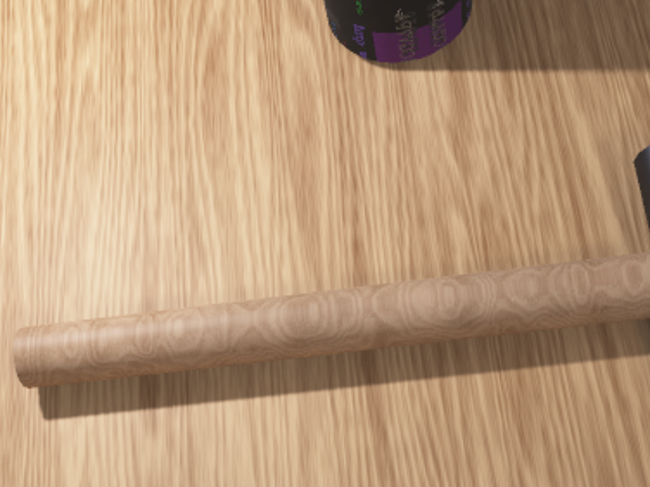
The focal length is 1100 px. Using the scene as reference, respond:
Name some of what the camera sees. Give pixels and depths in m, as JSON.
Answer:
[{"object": "hammer", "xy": [465, 309], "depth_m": 0.413}]

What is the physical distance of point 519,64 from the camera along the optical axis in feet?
1.609

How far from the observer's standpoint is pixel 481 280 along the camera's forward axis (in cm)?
41.7

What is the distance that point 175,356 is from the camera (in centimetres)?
42.5

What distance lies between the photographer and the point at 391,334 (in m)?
0.418

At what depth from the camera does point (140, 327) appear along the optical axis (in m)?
0.428

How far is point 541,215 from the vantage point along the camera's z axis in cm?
45.4

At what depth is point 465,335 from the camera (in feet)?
1.376

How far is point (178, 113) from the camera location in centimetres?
50.5
